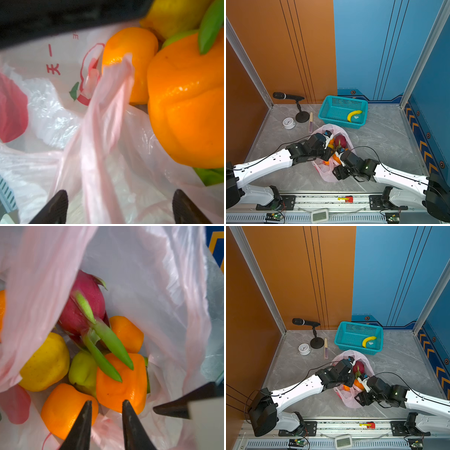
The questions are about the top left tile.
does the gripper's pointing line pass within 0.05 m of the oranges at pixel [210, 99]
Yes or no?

No.

